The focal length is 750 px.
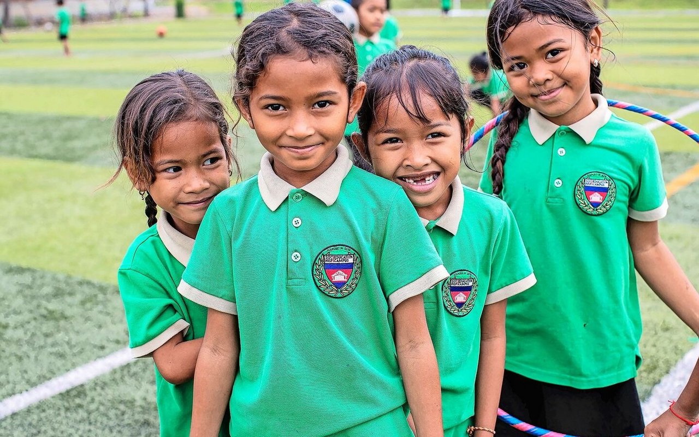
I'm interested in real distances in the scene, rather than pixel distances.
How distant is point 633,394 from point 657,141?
6351 millimetres

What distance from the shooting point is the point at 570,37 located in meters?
2.26

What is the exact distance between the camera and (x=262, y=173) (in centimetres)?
179

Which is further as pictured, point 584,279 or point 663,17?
point 663,17

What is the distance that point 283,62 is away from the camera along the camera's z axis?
1681 millimetres

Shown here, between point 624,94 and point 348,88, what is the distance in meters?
10.6

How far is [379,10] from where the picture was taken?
6277mm

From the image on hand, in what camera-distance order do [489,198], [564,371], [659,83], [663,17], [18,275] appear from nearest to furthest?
[489,198]
[564,371]
[18,275]
[659,83]
[663,17]

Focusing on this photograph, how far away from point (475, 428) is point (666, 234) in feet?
13.2

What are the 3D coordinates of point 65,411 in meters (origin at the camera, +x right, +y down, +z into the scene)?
(-1.31, 0.89, 3.44)

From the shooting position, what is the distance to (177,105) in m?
2.06

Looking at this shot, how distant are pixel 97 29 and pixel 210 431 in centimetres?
3662

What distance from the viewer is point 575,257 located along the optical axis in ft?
7.77

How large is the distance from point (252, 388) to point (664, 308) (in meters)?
3.33

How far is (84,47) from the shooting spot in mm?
24422

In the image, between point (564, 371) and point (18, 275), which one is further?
point (18, 275)

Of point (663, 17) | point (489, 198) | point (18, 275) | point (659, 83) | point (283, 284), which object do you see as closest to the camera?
point (283, 284)

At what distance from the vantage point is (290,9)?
179 cm

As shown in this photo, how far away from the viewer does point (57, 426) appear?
3311 mm

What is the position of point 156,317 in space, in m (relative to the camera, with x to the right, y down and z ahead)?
(-0.50, 0.26, 1.94)

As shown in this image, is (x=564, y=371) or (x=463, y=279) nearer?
(x=463, y=279)

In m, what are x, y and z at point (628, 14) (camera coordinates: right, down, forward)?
(11.80, -8.63, 31.62)

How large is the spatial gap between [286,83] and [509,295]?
841 millimetres
